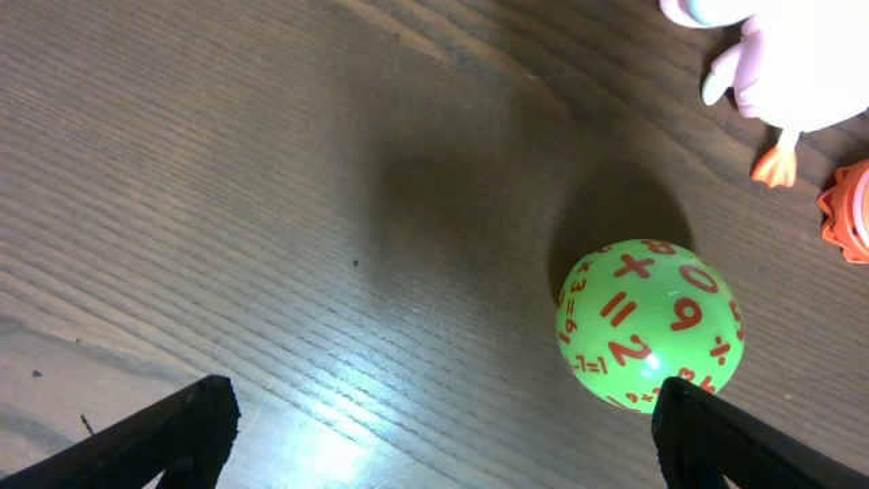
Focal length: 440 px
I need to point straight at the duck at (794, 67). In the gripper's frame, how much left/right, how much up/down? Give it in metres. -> right 0.142m, then up 0.059m
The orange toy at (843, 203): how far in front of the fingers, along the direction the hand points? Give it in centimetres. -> 11.3cm
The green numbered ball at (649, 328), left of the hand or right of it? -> right
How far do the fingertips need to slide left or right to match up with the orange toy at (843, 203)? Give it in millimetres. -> right 182mm
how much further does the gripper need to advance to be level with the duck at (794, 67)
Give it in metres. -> 0.116m
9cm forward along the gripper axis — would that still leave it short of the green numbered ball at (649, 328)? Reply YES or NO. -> NO
